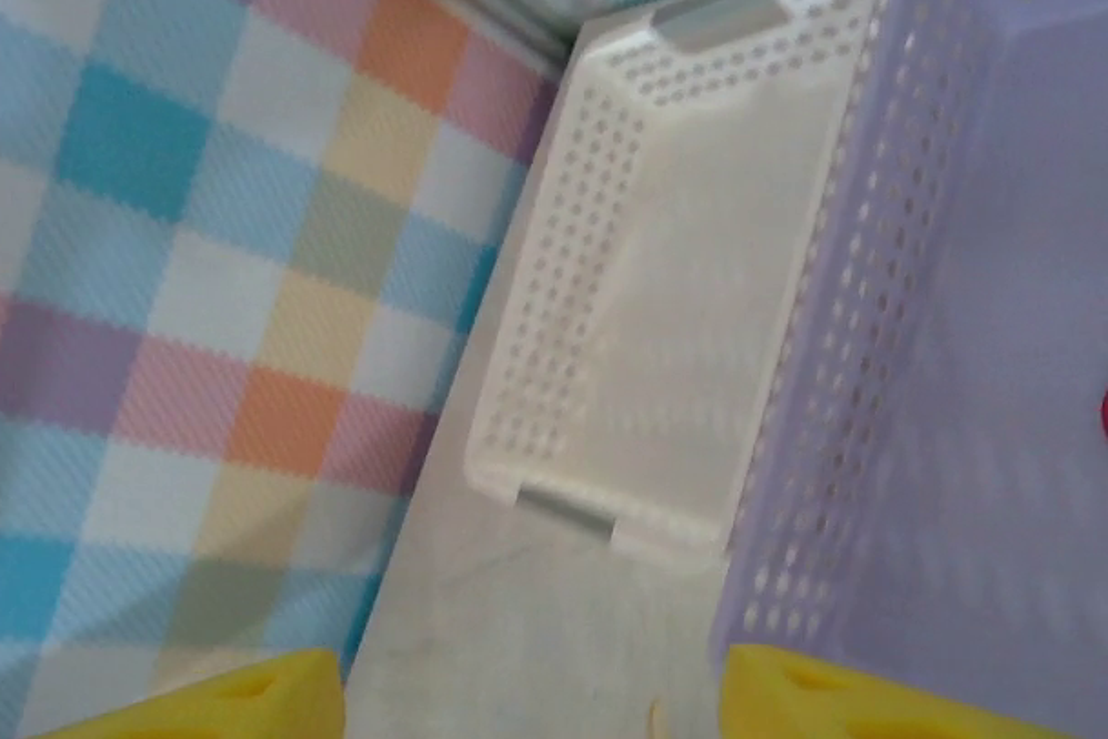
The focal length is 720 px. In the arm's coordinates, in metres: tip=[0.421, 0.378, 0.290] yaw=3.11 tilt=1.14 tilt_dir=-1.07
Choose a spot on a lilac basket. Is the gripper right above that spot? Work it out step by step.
Lilac basket: at (919, 537)
Spot straight below the gripper: (1090, 720)
Error right in the picture ≈ -0.040 m
Error up in the picture ≈ 0.075 m
Picture right, in the arm's axes = (cos(yaw), sin(yaw)) = (cos(3.11), sin(3.11)) = (-1.000, 0.032)
Picture up, in the arm's axes = (-sin(yaw), cos(yaw)) = (-0.032, -1.000)
Move = error right × picture right + error up × picture up = -0.040 × (-1.000, 0.032) + 0.075 × (-0.032, -1.000) = (0.038, -0.076) m
New position = tip + move = (0.421, 0.378) + (0.038, -0.076) = (0.459, 0.302) m
Distance to move = √(0.038² + (-0.076)²) = 0.085 m
Lined up (within 0.02 m)? 0.085 ≥ 0.02, so no
